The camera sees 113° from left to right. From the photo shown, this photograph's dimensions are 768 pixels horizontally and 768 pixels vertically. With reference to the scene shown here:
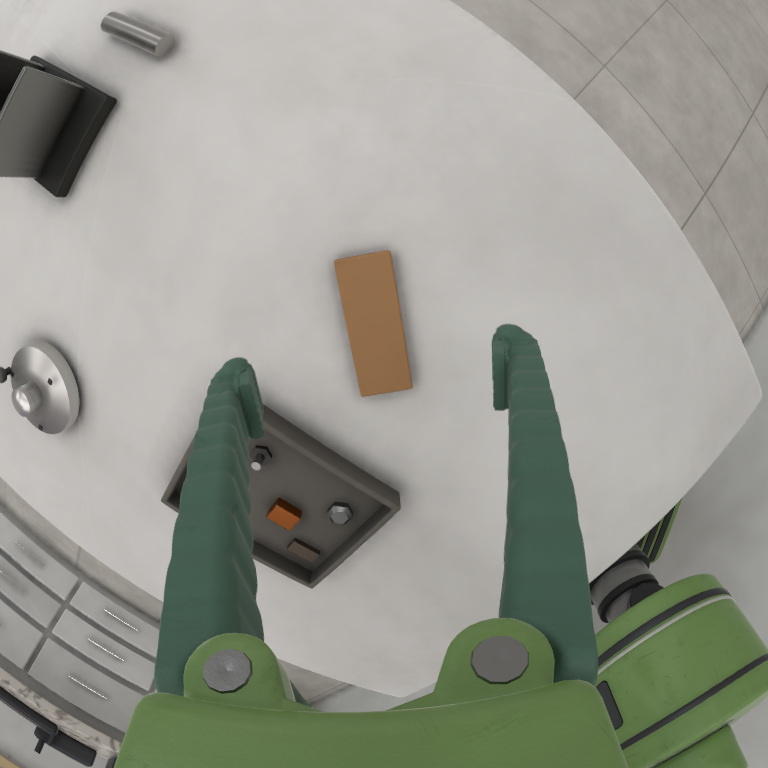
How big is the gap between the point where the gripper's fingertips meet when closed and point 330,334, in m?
0.137

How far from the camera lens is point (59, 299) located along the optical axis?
1.083ft

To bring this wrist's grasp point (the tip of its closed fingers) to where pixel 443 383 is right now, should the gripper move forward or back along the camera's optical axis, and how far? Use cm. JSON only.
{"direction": "forward", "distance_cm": 14.4}

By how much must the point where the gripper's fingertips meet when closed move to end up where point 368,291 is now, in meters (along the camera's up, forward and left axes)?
(0.072, 0.098, 0.007)

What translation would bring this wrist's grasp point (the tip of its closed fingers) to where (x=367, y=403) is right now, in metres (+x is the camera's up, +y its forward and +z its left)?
(-0.027, 0.150, 0.010)

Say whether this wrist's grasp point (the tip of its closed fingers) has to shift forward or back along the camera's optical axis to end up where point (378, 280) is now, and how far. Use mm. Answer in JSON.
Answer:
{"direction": "forward", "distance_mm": 95}

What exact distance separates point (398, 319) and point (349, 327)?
0.044 meters

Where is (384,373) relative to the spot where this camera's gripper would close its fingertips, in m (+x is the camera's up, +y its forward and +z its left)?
(0.002, 0.126, -0.007)

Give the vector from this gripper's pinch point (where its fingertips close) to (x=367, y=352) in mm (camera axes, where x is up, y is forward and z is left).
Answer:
(21, 119, 9)

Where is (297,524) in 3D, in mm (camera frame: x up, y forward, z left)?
(-166, 433, 102)

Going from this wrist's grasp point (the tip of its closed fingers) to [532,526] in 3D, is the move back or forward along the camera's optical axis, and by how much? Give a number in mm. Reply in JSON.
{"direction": "back", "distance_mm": 152}

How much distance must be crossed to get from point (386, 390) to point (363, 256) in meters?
0.125

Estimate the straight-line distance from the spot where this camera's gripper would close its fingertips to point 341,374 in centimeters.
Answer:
14.3

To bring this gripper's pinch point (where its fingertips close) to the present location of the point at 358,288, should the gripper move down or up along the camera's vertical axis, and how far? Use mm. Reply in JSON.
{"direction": "up", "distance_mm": 75}

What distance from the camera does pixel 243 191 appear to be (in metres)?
0.306

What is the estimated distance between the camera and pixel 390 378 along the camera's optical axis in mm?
362

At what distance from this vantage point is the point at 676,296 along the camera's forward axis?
0.345 metres

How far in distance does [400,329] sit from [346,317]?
0.161ft

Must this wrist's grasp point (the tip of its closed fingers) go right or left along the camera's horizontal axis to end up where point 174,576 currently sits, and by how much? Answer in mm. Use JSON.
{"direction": "left", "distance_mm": 43}

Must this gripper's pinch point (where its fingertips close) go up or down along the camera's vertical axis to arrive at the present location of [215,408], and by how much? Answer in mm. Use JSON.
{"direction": "down", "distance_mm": 19}
